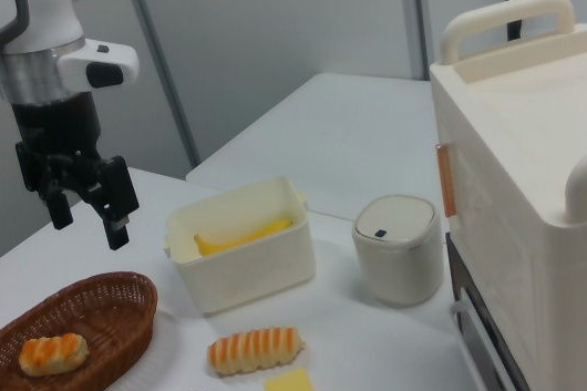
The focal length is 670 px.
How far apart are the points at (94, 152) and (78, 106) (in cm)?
5.0
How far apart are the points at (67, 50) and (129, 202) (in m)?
0.159
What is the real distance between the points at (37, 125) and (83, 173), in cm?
6.4
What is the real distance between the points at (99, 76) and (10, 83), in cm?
7.8
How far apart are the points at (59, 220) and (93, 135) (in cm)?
13.7
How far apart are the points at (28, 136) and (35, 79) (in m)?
0.066
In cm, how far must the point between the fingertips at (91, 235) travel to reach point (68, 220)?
4.4
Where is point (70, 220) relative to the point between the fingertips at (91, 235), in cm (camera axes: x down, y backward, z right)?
-1.5, -2.6, -3.2
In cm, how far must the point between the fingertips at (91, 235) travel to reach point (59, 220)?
4.5
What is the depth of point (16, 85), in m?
0.609
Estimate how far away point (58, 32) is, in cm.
60.3
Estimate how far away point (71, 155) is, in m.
0.666
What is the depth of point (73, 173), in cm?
67.5
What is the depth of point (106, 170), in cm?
64.9
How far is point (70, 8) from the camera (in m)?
0.620
